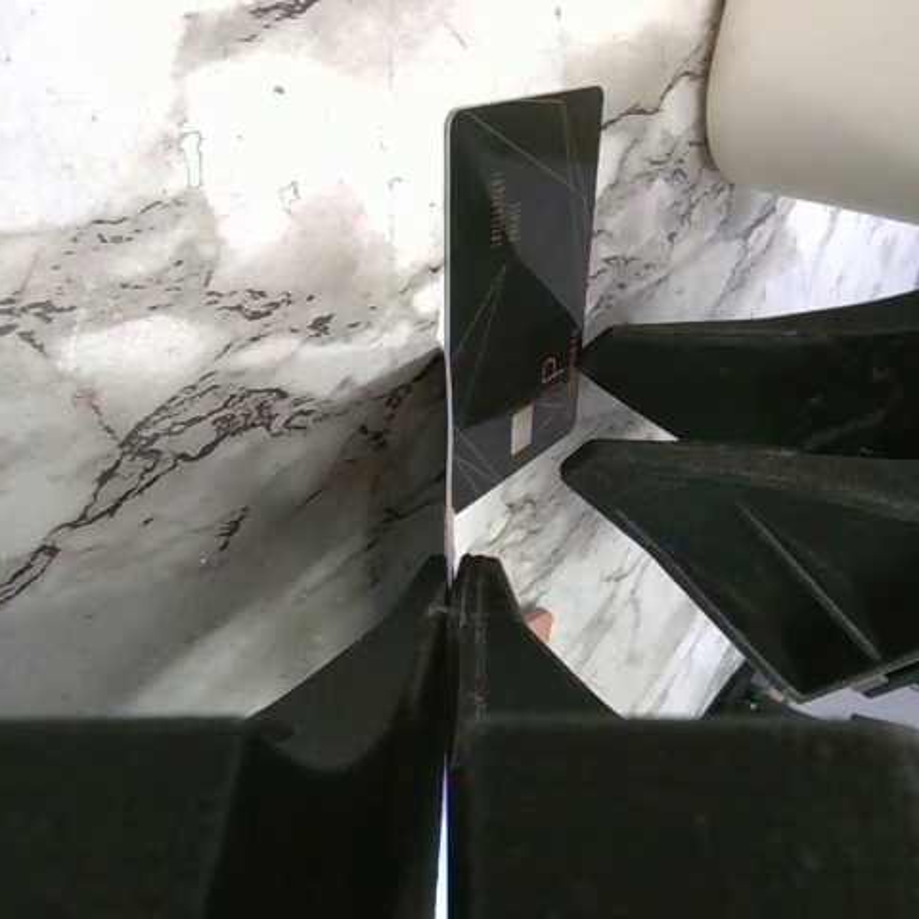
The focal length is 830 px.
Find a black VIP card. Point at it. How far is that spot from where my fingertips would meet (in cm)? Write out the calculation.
Where the fingertips would meet: pixel (457, 573), depth ≈ 14.9 cm
Black VIP card: pixel (521, 144), depth ≈ 16.1 cm
Forward = object depth - fingertip depth = 16.1 - 14.9 = 1.2 cm
Right of the fingertips ≈ 1.2 cm
Down from the fingertips ≈ -8.2 cm
Straight-line distance = √(forward² + right² + down²) = √(1.2² + 1.2² + (-8.2)²) = 8.4 cm
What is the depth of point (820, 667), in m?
0.192
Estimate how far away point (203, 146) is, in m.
0.107
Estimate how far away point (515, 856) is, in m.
0.031
